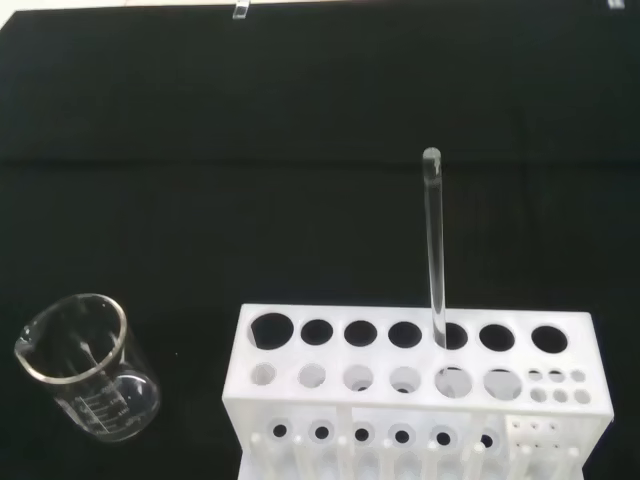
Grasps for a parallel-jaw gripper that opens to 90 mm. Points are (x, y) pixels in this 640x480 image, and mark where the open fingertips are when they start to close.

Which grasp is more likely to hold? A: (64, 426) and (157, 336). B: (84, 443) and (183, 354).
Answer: A

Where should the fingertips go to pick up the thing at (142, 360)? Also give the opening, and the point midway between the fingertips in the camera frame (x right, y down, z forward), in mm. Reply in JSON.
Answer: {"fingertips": [[23, 398], [144, 320]], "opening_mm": 90, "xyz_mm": [-162, 80, 422]}

